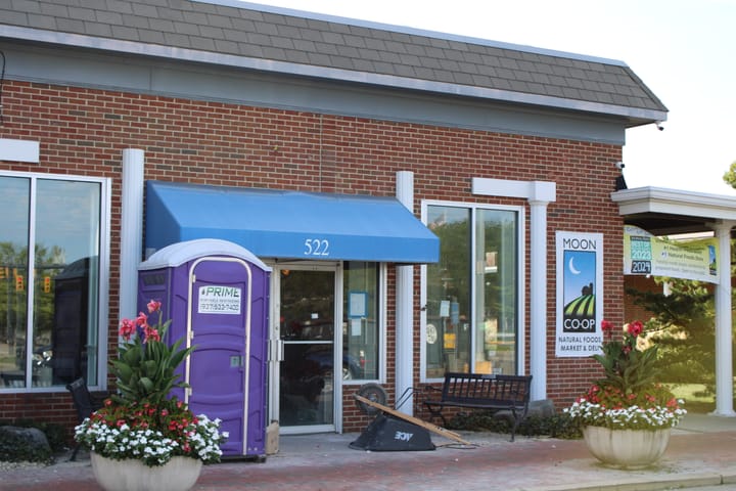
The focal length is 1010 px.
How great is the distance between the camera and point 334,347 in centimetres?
1392

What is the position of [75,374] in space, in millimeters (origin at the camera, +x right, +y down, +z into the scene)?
(-3536, 1561, 12188)

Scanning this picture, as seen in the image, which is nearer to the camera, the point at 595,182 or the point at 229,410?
the point at 229,410

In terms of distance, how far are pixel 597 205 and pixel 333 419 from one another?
5.65 metres

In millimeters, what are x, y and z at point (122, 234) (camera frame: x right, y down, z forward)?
(-3014, -132, 12375)

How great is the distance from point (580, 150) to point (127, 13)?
7.43 meters

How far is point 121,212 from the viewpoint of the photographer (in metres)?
12.4

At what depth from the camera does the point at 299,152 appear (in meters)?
13.8

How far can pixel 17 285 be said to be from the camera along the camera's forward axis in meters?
11.9

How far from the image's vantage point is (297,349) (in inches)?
538

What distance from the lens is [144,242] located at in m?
12.5

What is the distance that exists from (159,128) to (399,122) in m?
3.55

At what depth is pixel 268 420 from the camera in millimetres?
12656

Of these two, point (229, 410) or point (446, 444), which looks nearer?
point (229, 410)

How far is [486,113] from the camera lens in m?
15.2

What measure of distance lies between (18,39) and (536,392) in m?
8.83

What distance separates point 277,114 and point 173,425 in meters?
5.76

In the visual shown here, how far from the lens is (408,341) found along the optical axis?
46.9 ft

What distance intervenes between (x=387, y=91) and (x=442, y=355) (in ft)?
12.8

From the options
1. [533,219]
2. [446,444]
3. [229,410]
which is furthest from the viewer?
[533,219]

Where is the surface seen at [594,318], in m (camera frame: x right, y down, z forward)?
(3.60, 1.16, 16.05)

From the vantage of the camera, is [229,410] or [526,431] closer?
[229,410]

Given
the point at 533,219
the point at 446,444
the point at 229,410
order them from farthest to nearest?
the point at 533,219 → the point at 446,444 → the point at 229,410
